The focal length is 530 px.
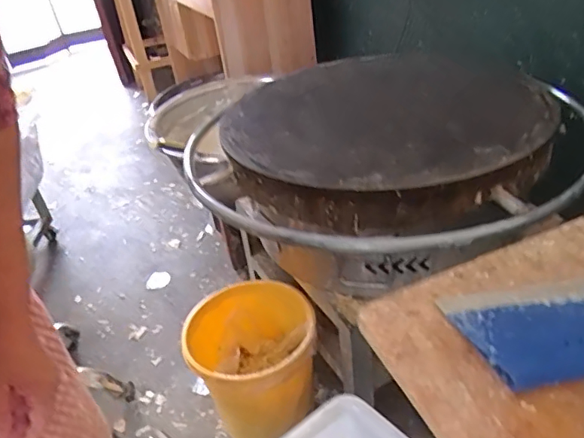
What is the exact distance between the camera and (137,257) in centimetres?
162.8

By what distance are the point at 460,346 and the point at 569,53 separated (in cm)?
89.7

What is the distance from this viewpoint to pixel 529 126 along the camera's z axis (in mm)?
855

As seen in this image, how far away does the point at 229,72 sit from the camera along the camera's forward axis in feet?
6.053

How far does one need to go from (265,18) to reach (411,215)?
1.318 m

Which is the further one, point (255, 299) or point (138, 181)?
point (138, 181)

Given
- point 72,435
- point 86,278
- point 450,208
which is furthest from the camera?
point 86,278

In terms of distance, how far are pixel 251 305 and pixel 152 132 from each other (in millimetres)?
642

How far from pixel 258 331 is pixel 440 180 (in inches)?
21.01

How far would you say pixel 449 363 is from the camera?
1.582 feet

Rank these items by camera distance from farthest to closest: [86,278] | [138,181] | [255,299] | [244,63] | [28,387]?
[138,181] > [244,63] > [86,278] > [255,299] > [28,387]

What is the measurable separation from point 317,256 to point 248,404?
282mm

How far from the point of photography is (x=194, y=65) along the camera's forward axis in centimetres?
246.6

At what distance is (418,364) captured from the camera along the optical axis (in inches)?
19.02

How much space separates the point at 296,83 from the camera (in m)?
1.046

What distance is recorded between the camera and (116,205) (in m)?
1.911

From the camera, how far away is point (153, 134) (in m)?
1.435

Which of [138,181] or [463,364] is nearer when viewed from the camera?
[463,364]

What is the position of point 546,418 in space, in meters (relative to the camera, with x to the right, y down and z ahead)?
(0.207, 0.162, 0.422)

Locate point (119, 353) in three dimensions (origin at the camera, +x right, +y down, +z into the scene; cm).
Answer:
(-42.3, 32.9, 130.5)

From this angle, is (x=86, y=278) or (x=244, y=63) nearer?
(x=86, y=278)

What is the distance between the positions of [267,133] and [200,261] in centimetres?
76.4

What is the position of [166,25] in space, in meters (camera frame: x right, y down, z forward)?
(-0.566, -0.873, 2.401)
